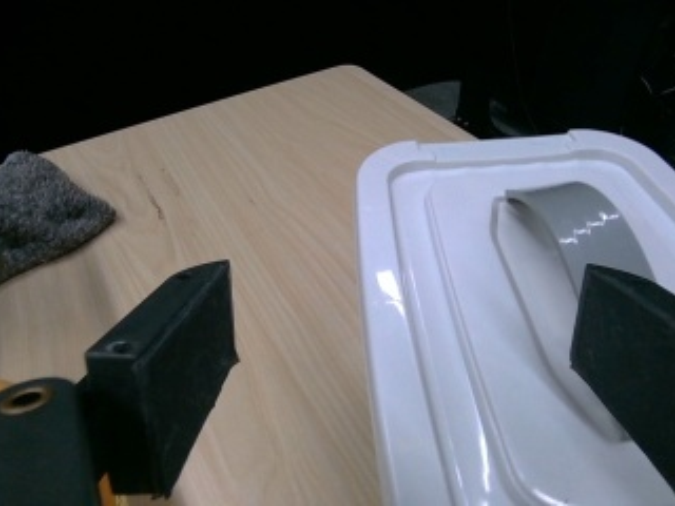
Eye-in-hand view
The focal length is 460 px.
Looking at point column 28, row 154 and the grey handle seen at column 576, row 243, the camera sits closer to the grey handle seen at column 576, row 243.
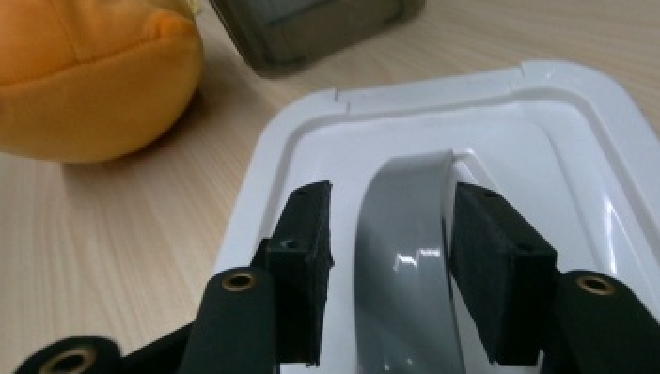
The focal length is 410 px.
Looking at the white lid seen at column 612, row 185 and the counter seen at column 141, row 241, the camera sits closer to the white lid.
